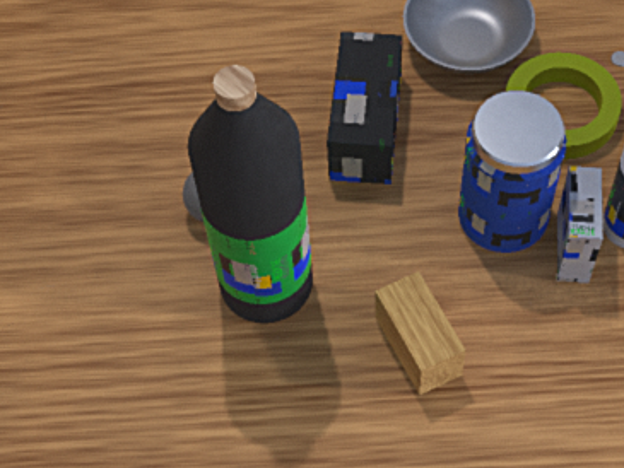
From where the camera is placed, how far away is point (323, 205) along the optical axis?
1213mm

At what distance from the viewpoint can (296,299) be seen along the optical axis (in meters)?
1.14

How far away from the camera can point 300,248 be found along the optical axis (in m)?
1.07

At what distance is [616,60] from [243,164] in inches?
20.24

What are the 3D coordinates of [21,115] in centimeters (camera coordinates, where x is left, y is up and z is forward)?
(29.9, 12.2, 128.3)

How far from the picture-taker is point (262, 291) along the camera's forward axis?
3.596 feet

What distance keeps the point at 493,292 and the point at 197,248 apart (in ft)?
0.93

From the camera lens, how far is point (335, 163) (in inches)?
47.16

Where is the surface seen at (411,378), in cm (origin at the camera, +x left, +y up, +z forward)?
(-8.8, -12.9, 111.4)

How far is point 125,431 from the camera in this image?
110.5 centimetres

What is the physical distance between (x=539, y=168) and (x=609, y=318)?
0.573 ft

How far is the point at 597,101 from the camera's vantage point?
49.34 inches

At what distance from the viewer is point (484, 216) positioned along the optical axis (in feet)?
3.70

